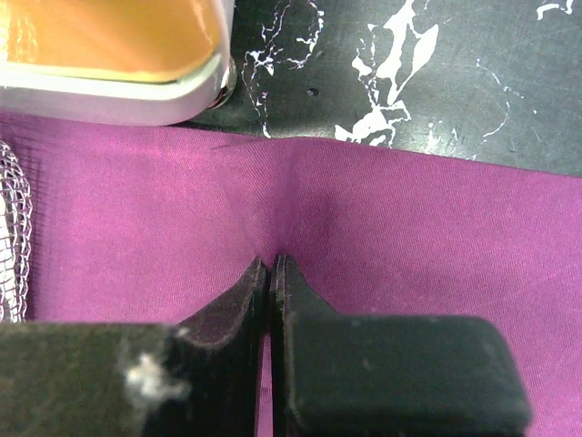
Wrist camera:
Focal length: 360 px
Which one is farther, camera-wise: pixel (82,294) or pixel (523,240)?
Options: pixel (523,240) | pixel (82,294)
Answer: pixel (82,294)
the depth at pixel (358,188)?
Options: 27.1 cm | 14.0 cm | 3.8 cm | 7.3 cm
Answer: 14.0 cm
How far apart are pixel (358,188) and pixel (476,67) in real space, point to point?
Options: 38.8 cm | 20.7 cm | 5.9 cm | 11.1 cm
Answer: 5.9 cm
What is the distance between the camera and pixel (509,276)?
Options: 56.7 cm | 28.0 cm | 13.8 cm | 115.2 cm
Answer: 13.8 cm
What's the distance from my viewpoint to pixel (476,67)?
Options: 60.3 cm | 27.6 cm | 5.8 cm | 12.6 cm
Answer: 12.6 cm
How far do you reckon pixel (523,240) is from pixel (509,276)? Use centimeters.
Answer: 1.5 cm
